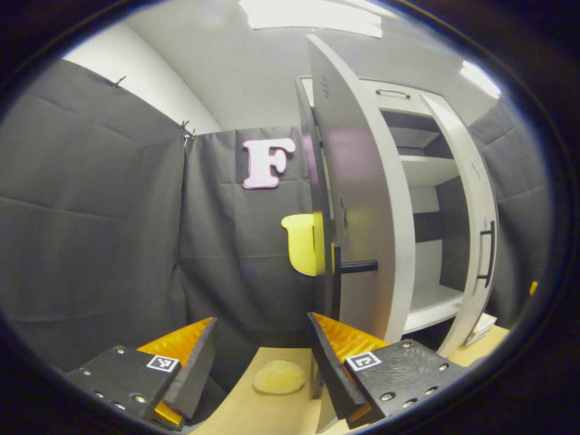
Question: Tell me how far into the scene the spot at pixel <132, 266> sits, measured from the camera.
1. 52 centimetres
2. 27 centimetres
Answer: 1.

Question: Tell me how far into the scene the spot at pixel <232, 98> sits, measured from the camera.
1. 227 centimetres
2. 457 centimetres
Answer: 1.

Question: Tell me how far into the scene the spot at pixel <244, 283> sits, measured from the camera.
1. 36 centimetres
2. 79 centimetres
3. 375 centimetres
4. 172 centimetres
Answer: 2.

